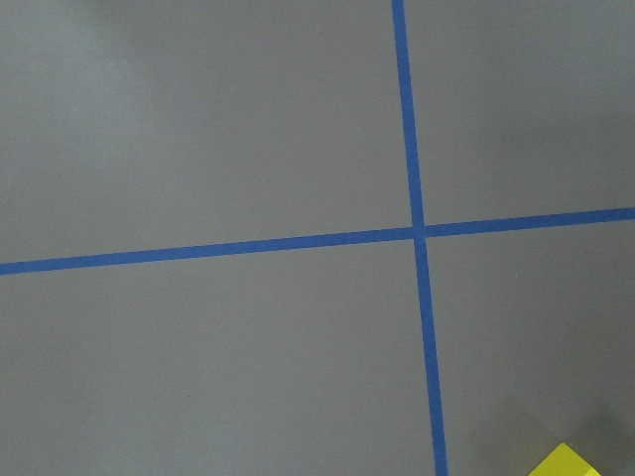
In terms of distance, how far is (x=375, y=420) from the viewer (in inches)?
15.22

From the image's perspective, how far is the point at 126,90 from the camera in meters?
0.42

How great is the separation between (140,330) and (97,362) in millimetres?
49

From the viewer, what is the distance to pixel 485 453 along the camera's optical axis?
37.8 centimetres

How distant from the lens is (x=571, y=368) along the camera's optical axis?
1.229 ft

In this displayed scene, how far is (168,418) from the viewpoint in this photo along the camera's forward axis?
1.319ft

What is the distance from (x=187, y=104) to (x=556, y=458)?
42.7cm

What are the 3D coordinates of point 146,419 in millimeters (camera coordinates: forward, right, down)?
(404, -150, 158)

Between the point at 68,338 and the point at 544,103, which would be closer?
the point at 544,103

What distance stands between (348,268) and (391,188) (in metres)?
0.08

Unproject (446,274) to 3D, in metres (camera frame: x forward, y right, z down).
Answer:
(0.386, 0.108, 0.029)

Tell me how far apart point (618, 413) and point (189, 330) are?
1.189ft

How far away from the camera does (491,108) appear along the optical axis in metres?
0.39

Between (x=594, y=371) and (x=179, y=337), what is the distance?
349 millimetres

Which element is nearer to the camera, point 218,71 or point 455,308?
point 455,308

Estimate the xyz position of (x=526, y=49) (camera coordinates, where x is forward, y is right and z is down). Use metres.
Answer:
(0.387, 0.176, -0.161)

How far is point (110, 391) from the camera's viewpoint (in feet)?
1.34

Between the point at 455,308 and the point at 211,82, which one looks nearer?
the point at 455,308

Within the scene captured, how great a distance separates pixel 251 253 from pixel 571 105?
0.971ft

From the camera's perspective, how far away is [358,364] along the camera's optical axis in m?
0.39

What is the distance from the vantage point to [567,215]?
1.245 ft
